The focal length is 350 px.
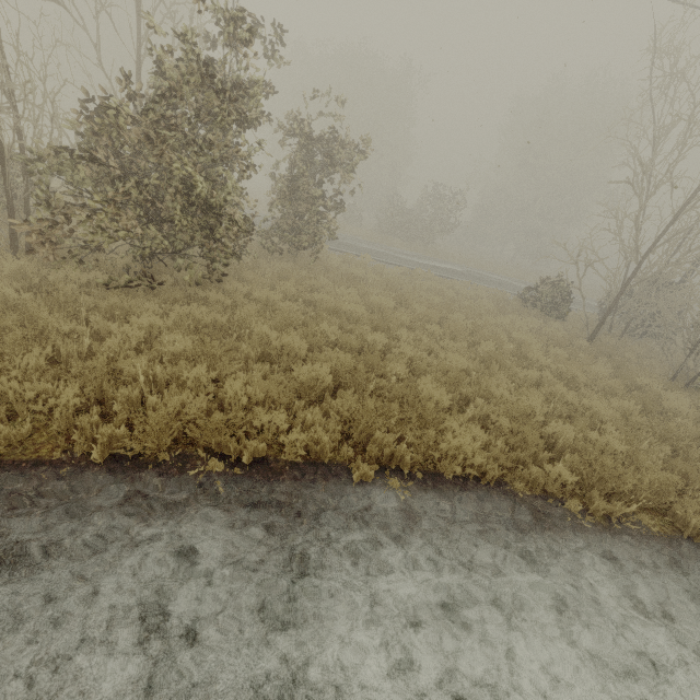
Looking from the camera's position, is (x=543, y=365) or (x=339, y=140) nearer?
(x=543, y=365)

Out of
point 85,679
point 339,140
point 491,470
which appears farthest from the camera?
point 339,140

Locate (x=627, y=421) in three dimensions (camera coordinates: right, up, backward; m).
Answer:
(5.84, -1.51, -7.37)

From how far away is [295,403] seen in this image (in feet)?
17.2

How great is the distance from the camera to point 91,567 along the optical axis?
3.00 m

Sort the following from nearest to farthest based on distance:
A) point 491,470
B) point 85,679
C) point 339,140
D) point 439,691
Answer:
point 85,679 < point 439,691 < point 491,470 < point 339,140

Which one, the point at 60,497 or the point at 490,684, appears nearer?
the point at 490,684

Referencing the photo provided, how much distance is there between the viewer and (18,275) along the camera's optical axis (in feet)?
20.5

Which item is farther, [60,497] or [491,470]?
[491,470]

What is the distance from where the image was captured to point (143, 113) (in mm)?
5676

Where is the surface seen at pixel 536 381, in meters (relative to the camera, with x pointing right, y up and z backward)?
(4.78, -0.80, -8.98)

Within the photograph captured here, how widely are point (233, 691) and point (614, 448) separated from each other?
645 centimetres

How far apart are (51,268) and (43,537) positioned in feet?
19.4

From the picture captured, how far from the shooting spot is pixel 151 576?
3061 mm

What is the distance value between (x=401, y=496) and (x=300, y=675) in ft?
7.12

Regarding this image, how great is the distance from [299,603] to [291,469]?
4.87ft

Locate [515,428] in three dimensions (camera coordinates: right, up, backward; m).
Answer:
(2.74, -1.29, -5.78)

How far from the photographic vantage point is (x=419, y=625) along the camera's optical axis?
3.29 m

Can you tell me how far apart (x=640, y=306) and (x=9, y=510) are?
18.4m

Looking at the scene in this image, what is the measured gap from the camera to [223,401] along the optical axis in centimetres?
506
